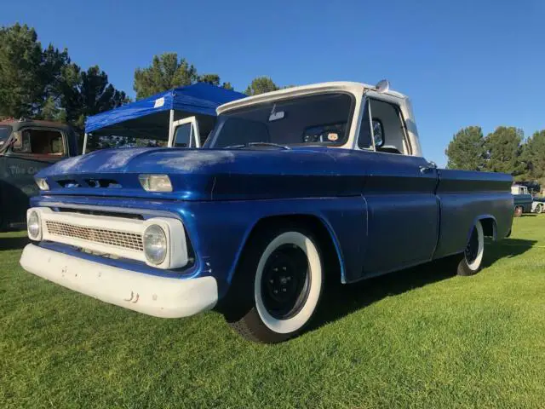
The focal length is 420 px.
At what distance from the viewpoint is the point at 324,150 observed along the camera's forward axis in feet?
9.93

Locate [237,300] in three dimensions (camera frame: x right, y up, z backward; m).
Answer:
(-0.19, -0.53, -2.33)

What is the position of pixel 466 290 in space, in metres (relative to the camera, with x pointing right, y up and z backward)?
(1.83, -0.82, -4.00)

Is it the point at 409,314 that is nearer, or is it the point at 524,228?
the point at 409,314

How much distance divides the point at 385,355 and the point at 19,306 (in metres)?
2.90

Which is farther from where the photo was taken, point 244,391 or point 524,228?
point 524,228

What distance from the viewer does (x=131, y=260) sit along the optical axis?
8.11 ft

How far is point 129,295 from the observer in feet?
7.11

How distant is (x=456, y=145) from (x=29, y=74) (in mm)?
51009

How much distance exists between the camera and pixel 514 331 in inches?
112

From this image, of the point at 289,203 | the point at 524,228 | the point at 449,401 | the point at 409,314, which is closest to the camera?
the point at 449,401

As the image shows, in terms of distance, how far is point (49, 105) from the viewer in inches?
920

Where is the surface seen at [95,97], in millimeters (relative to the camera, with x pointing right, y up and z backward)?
(-11209, 6779, -26859)

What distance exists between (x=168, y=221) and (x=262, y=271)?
696mm

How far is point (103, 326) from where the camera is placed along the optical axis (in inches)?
116

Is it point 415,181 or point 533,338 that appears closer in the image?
point 533,338

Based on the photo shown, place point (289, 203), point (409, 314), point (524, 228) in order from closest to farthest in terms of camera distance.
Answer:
point (289, 203)
point (409, 314)
point (524, 228)

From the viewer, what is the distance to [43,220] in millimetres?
3203

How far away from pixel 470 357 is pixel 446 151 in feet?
202

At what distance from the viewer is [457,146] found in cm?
5678

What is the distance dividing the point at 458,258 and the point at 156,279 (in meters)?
3.79

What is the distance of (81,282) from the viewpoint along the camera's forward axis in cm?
247

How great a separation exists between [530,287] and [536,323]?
1290 mm
